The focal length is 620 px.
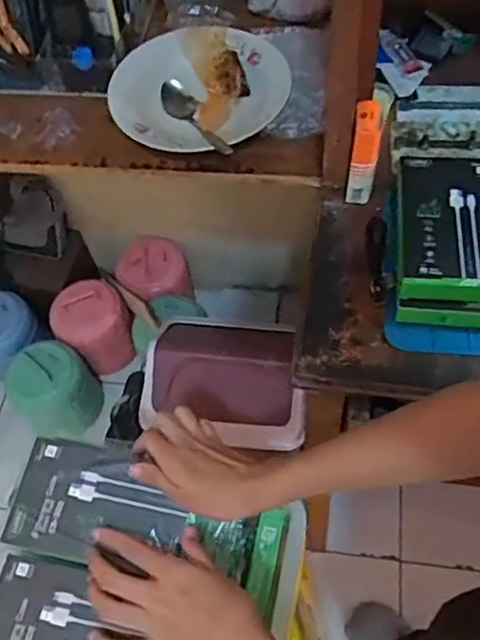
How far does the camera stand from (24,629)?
0.508 m

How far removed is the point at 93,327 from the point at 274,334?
1.411 feet

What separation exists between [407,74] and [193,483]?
1.805 ft

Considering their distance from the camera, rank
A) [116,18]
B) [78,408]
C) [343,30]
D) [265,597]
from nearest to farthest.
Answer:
[343,30] < [265,597] < [116,18] < [78,408]

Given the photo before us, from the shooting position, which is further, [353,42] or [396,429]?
[353,42]

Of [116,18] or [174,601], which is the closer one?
[174,601]

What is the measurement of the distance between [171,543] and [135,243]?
887 millimetres

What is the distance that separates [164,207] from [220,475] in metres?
0.842

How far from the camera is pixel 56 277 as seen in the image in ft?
4.457

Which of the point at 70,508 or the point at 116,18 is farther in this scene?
the point at 116,18

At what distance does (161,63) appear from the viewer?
2.342 ft

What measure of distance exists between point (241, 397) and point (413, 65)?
547 millimetres

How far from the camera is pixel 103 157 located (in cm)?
69.8

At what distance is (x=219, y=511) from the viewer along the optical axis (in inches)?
20.16

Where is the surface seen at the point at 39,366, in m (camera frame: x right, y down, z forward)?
(-0.385, 0.089, 1.216)

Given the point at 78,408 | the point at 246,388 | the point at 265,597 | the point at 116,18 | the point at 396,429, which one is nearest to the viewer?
the point at 396,429

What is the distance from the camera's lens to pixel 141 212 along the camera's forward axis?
1.291 m

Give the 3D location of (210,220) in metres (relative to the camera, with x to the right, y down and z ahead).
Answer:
(-0.061, -0.213, 1.307)

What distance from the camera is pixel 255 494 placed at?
19.62 inches

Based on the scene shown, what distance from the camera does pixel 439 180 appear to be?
23.59 inches

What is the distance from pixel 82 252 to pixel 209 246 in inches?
11.42

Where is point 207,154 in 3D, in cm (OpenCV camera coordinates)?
(-3.5, -17.7, 65.3)

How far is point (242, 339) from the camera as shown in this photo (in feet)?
3.398
